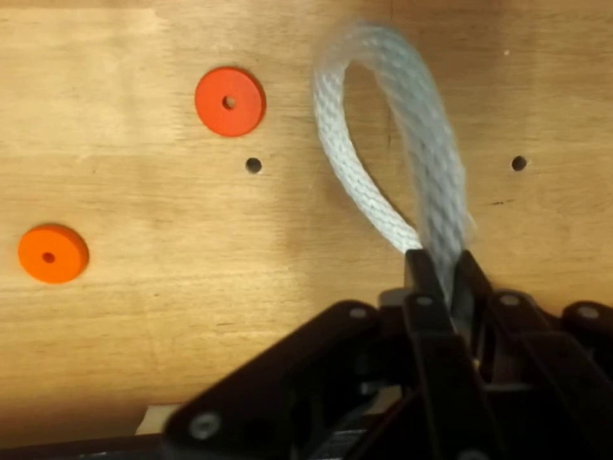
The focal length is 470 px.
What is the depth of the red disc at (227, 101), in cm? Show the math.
Physical span ≈ 3.8 cm
Endpoints: (195, 101), (265, 101)
Span in the image = 265 - 195 = 70 px
Distance from the camera = focal length * physical span / span in the image = 470 * 3.8 / 70 = 25.5 cm
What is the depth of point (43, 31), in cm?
24.6
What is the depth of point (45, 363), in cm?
32.1
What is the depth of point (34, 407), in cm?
33.4
